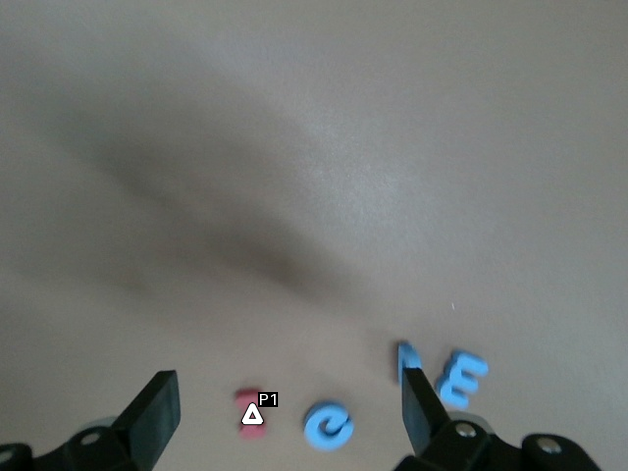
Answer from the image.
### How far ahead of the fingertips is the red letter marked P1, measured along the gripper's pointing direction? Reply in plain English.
Measured along the approach axis, the fingertips are short of the red letter marked P1 by 3.4 inches.

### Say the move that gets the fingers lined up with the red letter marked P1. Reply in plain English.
Aligning the claw with the red letter marked P1 in the tool frame takes 1.2 inches to the left and 2.8 inches down.

